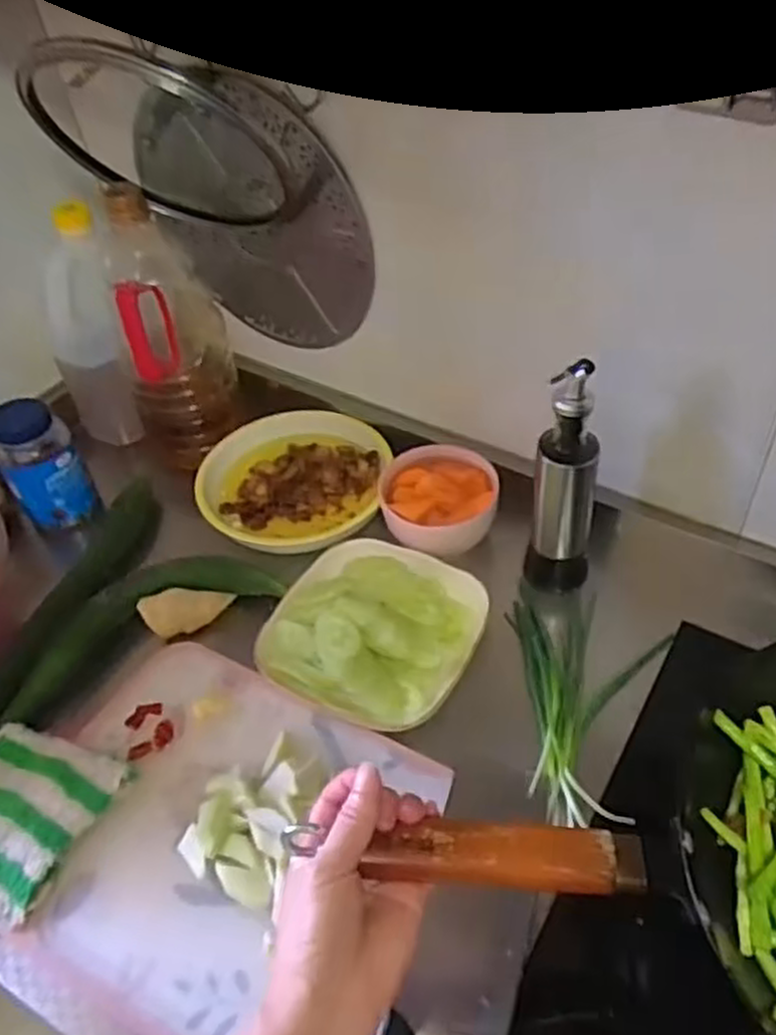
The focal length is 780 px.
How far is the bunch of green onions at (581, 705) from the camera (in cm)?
66.7
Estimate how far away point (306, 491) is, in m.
0.806
